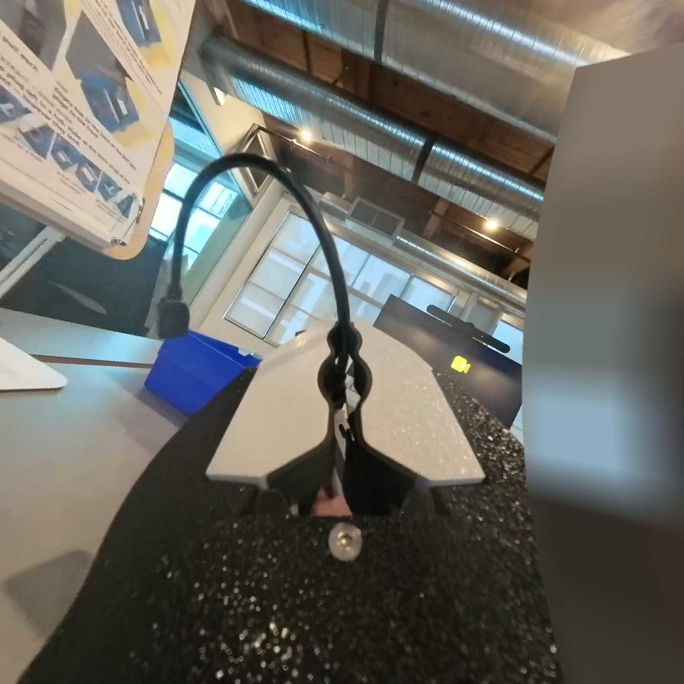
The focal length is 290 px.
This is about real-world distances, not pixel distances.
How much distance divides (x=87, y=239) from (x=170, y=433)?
253 millimetres

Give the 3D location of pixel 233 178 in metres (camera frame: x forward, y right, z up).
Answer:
(3.593, -1.358, 2.049)

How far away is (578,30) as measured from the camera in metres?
1.60

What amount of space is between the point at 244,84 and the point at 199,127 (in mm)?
1403

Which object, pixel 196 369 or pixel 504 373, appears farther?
pixel 504 373

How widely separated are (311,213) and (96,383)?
40.4 centimetres

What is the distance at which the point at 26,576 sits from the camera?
14.0cm

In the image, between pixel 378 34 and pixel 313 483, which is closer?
pixel 313 483

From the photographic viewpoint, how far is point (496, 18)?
1.52m

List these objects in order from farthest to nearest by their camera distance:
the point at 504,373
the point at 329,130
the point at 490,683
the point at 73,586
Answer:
the point at 504,373 > the point at 329,130 > the point at 73,586 > the point at 490,683

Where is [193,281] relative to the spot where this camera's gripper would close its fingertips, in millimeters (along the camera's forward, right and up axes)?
(3963, -2119, 855)

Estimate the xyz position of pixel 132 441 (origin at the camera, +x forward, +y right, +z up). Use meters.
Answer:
(0.288, -0.210, -0.100)

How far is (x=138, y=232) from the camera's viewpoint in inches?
16.64

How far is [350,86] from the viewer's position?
268.6cm

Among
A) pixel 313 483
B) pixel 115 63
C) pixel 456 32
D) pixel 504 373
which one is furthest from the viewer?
pixel 504 373

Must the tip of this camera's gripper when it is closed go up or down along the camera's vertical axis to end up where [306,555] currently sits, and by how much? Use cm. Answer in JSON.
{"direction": "down", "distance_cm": 4.5}

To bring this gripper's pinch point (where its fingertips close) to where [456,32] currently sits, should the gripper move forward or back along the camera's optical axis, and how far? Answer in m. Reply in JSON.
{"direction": "forward", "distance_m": 1.469}

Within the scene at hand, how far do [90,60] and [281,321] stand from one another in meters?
4.14

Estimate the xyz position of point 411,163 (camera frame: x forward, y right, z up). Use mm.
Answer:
(2446, 594, 1520)

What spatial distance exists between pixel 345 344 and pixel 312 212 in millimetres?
56

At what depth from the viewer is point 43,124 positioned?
27.6cm

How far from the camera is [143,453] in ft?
0.91

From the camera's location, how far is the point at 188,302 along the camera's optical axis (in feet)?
13.58

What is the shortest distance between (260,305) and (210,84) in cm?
254.8

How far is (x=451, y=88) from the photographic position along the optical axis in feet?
6.06

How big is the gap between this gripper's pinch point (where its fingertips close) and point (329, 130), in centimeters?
305.9

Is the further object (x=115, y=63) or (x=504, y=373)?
(x=504, y=373)
